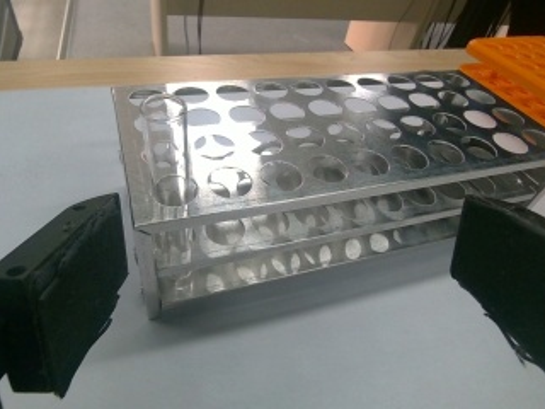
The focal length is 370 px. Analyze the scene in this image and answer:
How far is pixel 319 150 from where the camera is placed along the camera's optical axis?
18.0 cm

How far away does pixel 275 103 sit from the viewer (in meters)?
0.205

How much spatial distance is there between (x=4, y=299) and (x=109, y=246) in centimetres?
2.7

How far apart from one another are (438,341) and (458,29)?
152.2cm

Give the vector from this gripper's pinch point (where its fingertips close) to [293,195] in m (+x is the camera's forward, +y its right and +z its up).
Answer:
(0.045, 0.006, 0.006)

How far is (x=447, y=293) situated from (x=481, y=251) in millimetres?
152

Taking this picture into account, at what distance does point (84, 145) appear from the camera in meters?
0.267

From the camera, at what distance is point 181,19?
4.737 ft

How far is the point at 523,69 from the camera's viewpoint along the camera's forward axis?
1.218ft

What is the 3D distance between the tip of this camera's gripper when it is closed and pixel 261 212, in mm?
41

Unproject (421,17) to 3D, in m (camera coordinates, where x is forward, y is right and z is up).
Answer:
(1.640, 0.645, 0.811)

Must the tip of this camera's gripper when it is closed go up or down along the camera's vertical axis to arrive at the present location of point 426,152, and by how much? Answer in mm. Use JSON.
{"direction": "up", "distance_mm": 29}

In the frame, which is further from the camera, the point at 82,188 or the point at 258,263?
the point at 82,188

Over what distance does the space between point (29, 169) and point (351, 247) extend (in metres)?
0.218

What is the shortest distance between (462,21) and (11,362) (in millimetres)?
1668

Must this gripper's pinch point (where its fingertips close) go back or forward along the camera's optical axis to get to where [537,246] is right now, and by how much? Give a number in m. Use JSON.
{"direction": "back", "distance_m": 0.036}

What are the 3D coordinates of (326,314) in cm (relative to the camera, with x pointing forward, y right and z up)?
(20.3, 2.9, -6.0)

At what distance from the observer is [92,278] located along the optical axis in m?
0.076

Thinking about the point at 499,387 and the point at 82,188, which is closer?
the point at 499,387

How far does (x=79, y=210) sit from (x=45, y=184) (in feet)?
0.611

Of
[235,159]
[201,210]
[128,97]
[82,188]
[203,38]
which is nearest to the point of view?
[201,210]

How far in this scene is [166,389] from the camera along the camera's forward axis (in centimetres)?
16.2

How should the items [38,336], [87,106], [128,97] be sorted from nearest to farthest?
[38,336] → [128,97] → [87,106]

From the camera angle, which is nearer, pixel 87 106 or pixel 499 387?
pixel 499 387

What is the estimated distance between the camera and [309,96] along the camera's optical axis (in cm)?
21.6

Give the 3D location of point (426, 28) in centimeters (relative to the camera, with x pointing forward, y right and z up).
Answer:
(167.7, 68.1, 78.3)

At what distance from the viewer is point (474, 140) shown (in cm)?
21.0
